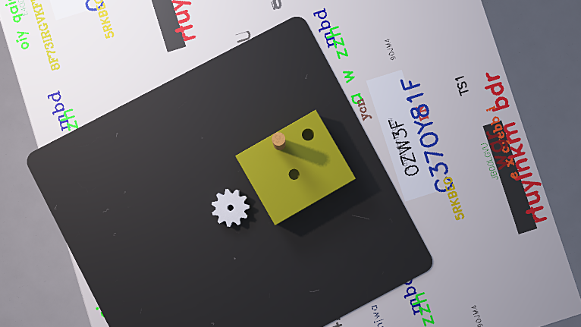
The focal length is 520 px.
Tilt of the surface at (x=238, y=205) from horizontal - 0°
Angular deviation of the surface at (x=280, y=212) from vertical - 90°
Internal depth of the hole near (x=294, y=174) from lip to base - 1.0 cm
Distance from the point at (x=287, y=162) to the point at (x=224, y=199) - 7.8 cm
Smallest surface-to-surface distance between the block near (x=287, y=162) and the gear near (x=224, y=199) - 1.2 cm
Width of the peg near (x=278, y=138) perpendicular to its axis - 1.3 cm
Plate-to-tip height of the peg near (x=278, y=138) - 4.4 cm
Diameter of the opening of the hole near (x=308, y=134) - 1.3 cm
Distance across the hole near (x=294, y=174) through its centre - 1.1 cm
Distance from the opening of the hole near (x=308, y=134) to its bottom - 1.6 cm
